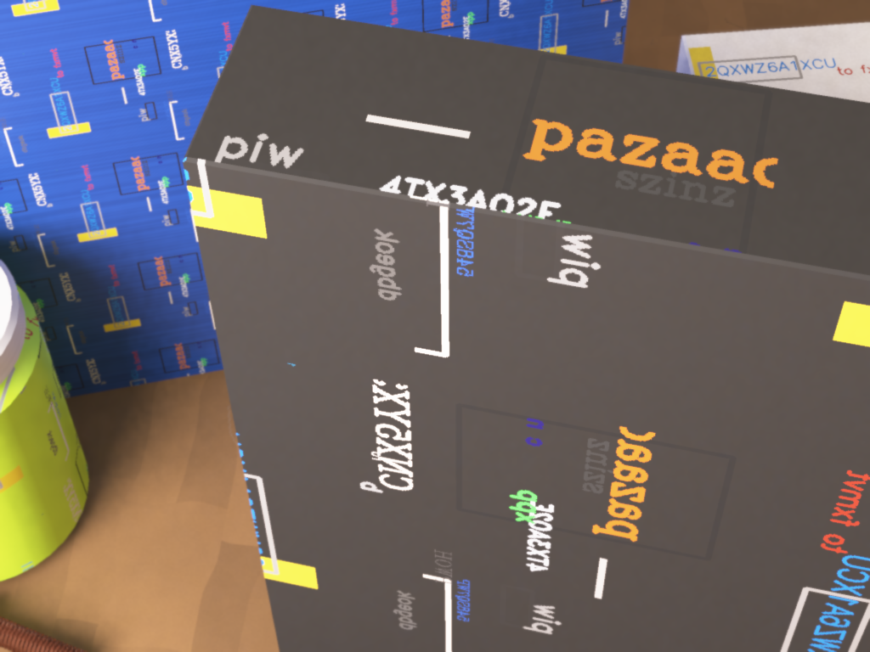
Would you say the surface at (x=799, y=587) sits under 1000 millimeters away from the camera?
A) No
B) Yes
Answer: B
how far apart the surface at (x=623, y=601) and the surface at (x=33, y=12)
A) 248 millimeters
B) 446 millimeters
Answer: A
Estimate how far the surface at (x=246, y=612) lies from the surface at (x=799, y=587) in the physical scene.
A) 223 millimeters
B) 105 millimeters
C) 471 millimeters
D) 50 millimeters
Answer: A
I need to know: is the surface at (x=165, y=156) nearer the camera than the surface at (x=165, y=365) is?
A) No
B) Yes
Answer: B
Does the surface at (x=246, y=612) lie farther from the camera than the surface at (x=708, y=642)?
A) Yes
B) No
Answer: A
What's the camera depth reading for the surface at (x=623, y=601)?
A) 1012 millimeters
B) 703 millimeters
C) 488 millimeters
D) 339 millimeters
Answer: C
What depth does the camera see the surface at (x=33, y=12) at?
A) 117 millimeters
B) 242 millimeters
C) 500 millimeters
D) 1035 millimeters
Answer: C
Measure how far the surface at (x=165, y=365) and the surface at (x=708, y=642) are from each other.
A) 84 millimeters
B) 48 millimeters
C) 147 millimeters
D) 256 millimeters
Answer: D
